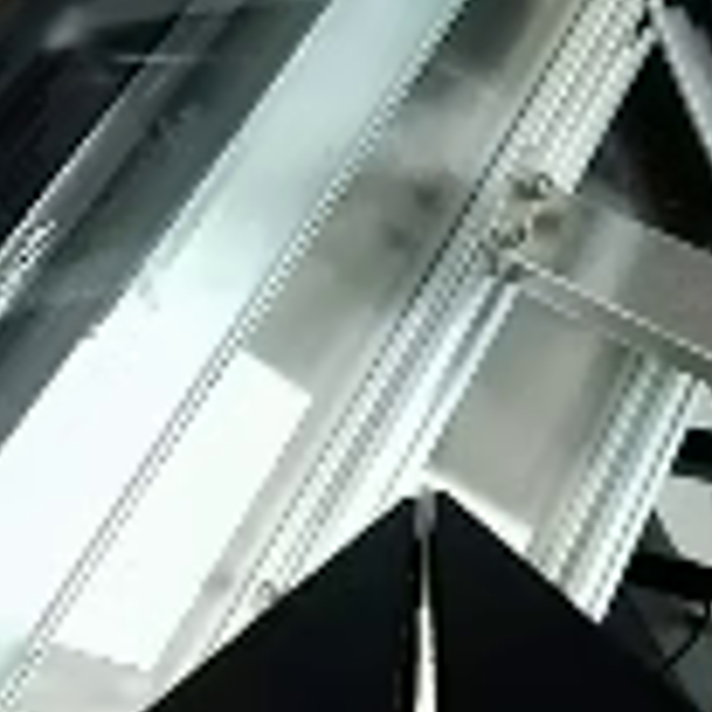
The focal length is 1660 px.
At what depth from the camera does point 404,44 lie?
485mm

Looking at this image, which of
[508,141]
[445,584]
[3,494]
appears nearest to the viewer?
[445,584]

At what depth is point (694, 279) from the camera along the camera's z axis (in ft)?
1.538

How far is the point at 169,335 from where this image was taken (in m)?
0.423

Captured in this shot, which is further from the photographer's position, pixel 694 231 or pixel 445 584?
pixel 694 231

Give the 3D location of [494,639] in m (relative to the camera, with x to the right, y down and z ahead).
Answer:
(0.011, 0.022, 0.128)

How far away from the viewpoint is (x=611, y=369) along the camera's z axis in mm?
611

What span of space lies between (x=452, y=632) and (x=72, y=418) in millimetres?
280

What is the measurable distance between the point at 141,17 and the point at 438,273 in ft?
0.428

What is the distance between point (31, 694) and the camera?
40.4cm

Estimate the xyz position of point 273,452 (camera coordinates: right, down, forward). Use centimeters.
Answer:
(-2.3, 2.7, 46.4)

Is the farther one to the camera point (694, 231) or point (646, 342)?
point (694, 231)

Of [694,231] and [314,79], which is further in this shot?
[694,231]

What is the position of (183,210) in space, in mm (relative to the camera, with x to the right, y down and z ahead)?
(-44, -37, 424)

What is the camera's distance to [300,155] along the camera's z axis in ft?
1.490

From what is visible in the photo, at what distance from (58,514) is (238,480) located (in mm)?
66

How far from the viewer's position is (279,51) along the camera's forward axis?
453 mm

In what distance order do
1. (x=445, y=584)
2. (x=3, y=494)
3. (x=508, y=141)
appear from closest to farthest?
(x=445, y=584) < (x=3, y=494) < (x=508, y=141)

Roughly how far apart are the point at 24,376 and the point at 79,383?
1.3cm

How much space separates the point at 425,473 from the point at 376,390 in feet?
0.141

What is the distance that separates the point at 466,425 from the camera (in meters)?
0.536

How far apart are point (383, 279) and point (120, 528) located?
123mm

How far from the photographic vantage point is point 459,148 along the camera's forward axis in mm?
522
